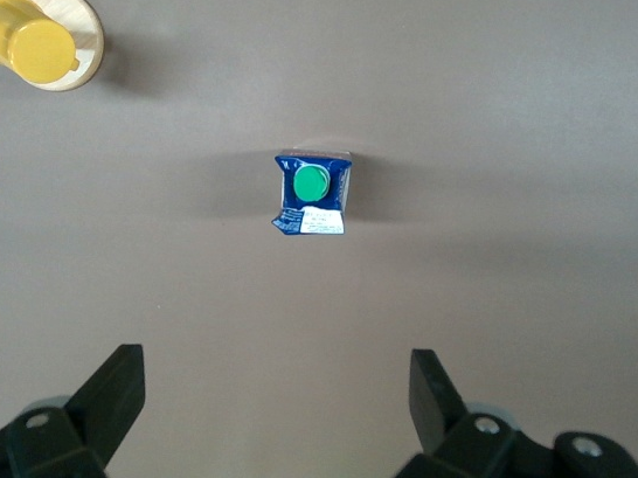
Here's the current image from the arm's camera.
Side to side, the width of the green cap @ (311,180) is about 3 centimeters.
